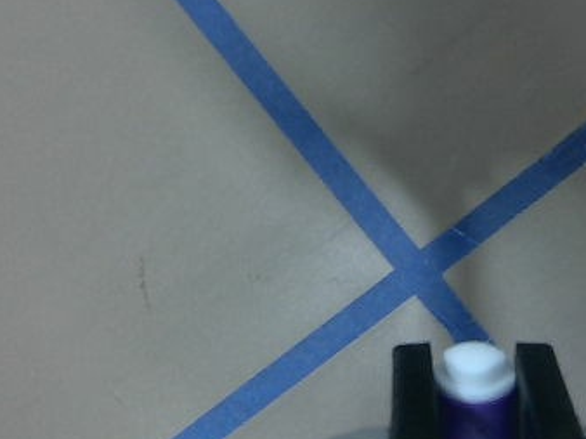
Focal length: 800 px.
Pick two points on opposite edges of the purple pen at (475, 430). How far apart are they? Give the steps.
Actual size ≈ 1.1 cm
Edge pixels: (442, 431), (513, 429)
Size in the image = √((513 - 442)² + (431 - 429)²) = 71 px
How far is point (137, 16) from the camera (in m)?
0.25
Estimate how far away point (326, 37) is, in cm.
24.7
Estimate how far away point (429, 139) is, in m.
0.25
